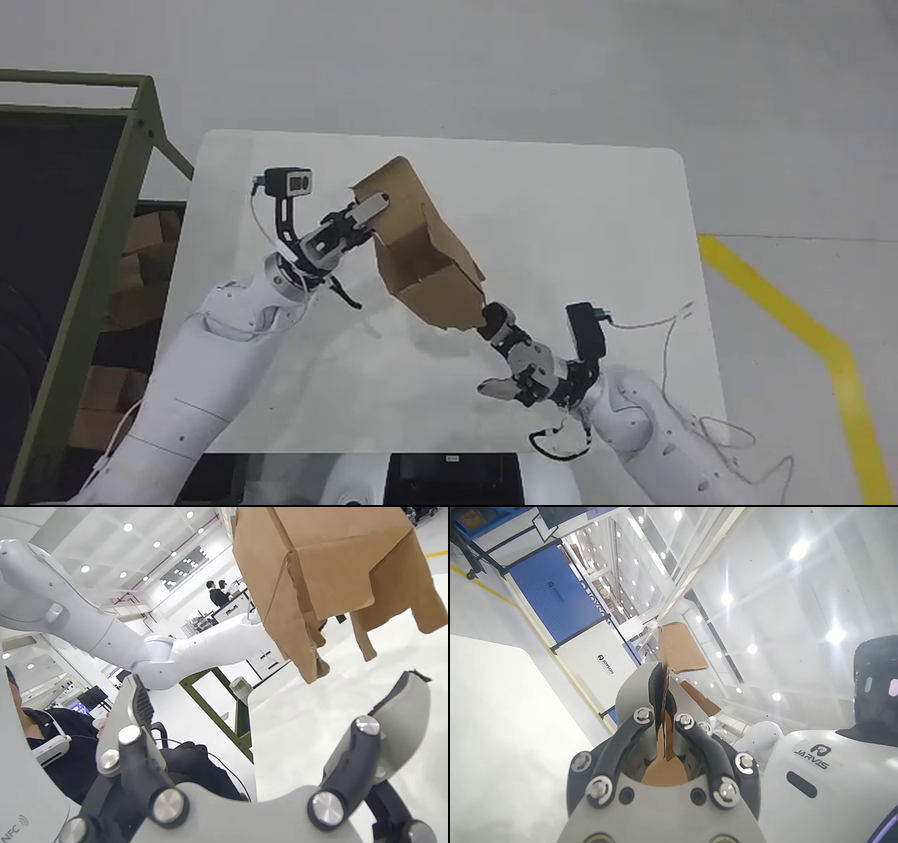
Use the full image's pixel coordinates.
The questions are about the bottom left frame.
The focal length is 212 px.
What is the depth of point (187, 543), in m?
6.027
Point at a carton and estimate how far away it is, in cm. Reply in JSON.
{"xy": [317, 533], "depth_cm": 10.2}
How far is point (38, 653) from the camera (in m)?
4.902
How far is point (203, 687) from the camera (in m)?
3.476
